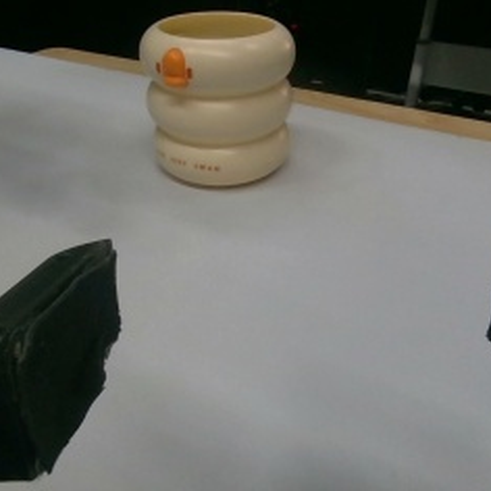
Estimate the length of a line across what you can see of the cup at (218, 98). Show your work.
True span ≈ 9.7 cm
Endpoints: (146, 98), (292, 98)
Apparent span = 292 - 146 = 146 px
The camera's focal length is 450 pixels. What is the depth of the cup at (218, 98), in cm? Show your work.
Distance from the camera = focal length * true span / apparent span = 450 * 9.7 / 146 = 29.9 cm
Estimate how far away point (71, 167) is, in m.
0.345
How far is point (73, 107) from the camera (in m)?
0.440
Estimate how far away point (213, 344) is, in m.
0.211
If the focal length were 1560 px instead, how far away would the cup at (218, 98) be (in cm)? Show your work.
Distance from the camera = focal length * true span / apparent span = 1560 * 9.7 / 146 = 103.6 cm
